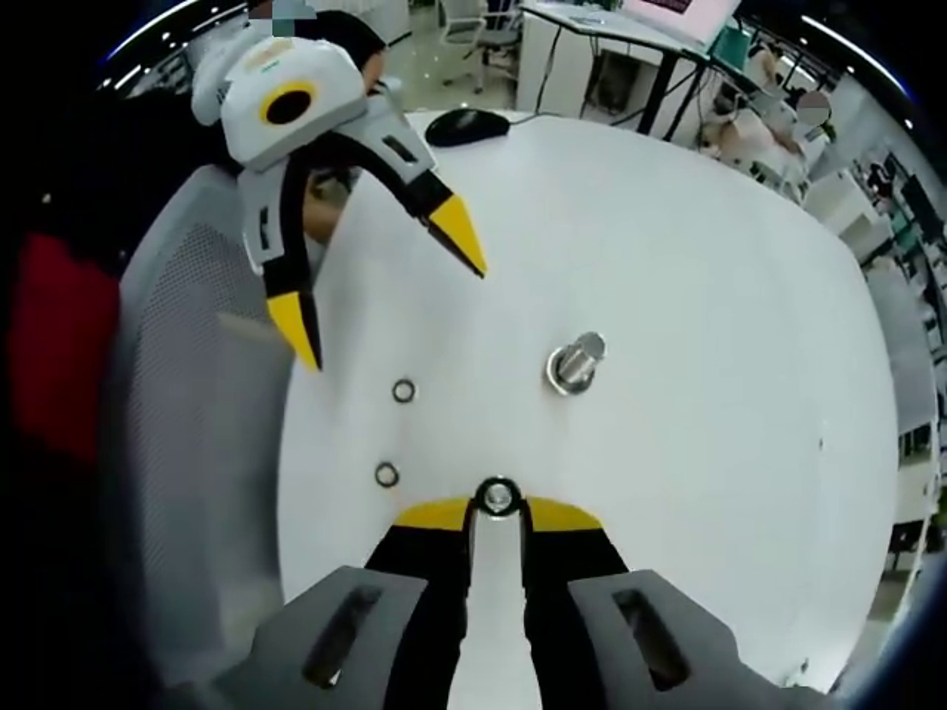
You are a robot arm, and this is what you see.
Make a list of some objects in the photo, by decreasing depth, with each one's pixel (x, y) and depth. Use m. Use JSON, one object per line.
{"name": "black computer mouse", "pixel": [459, 126], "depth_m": 0.304}
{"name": "white desk", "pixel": [656, 340], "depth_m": 0.243}
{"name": "silver metal cylinder", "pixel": [576, 364], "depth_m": 0.185}
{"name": "silver metal cylinder", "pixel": [497, 499], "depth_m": 0.127}

